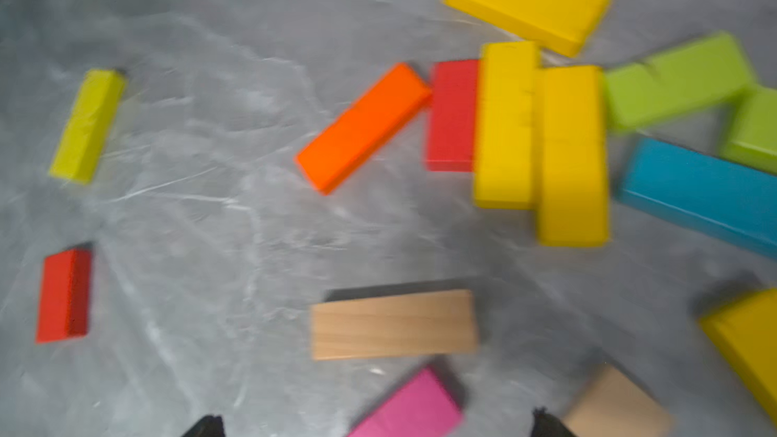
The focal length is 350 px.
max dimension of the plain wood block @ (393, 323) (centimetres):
8.8
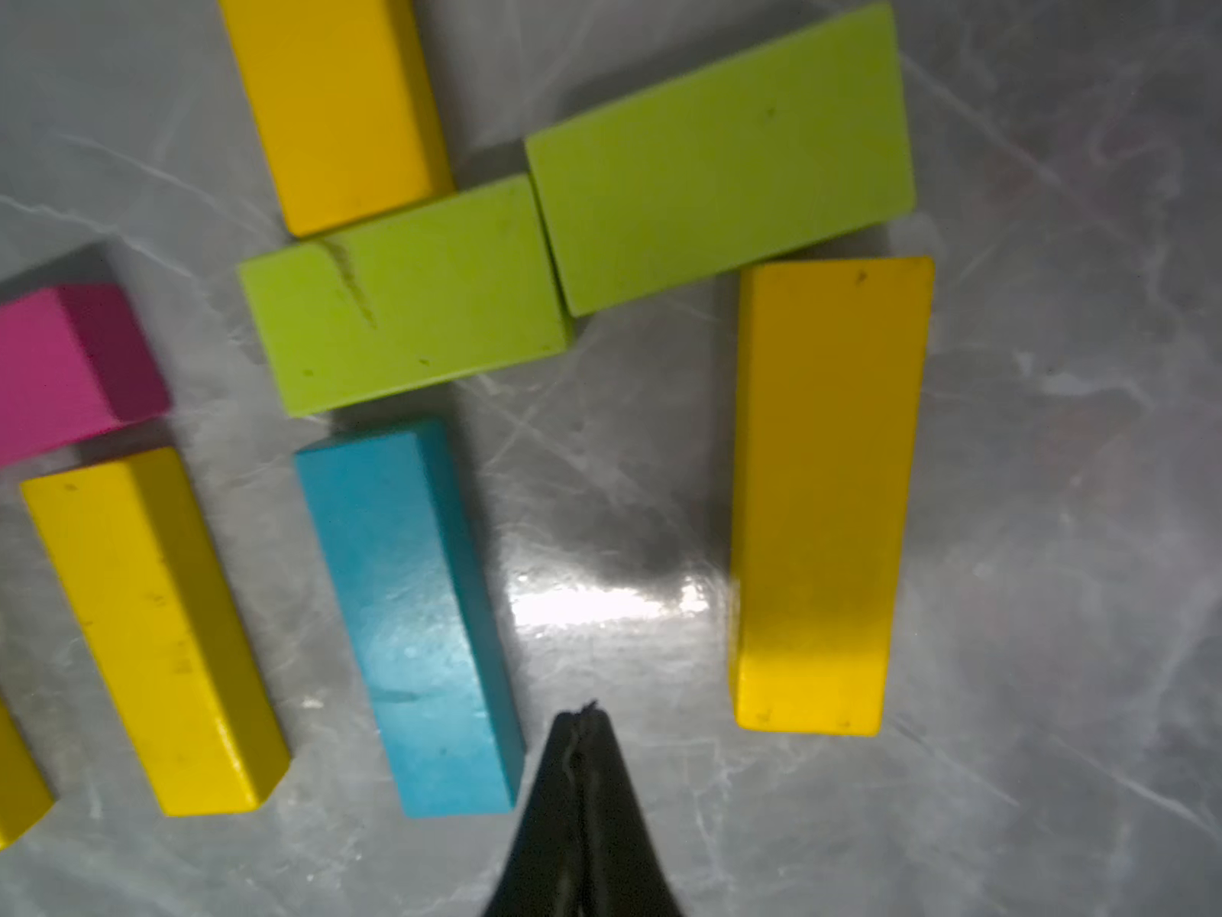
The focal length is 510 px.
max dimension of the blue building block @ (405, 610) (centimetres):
9.0
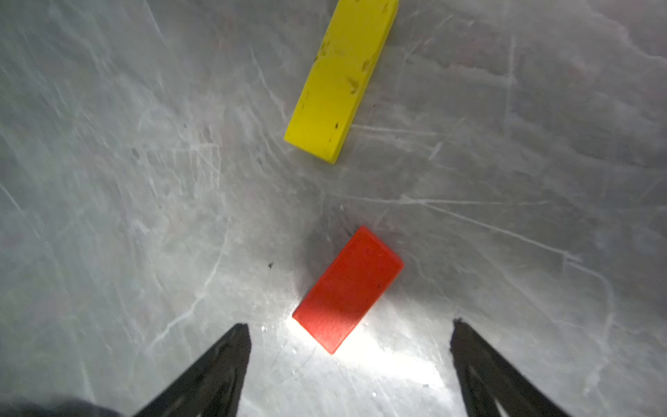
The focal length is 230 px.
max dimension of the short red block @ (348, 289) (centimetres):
5.9
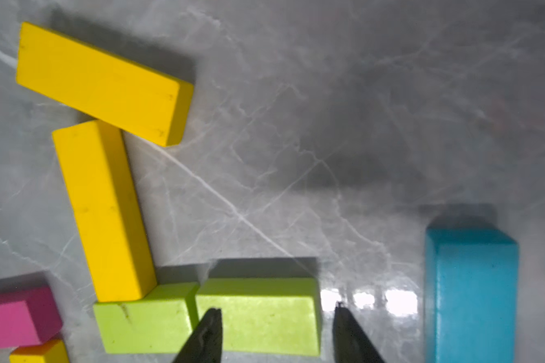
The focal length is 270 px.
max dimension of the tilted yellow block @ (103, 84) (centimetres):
9.4
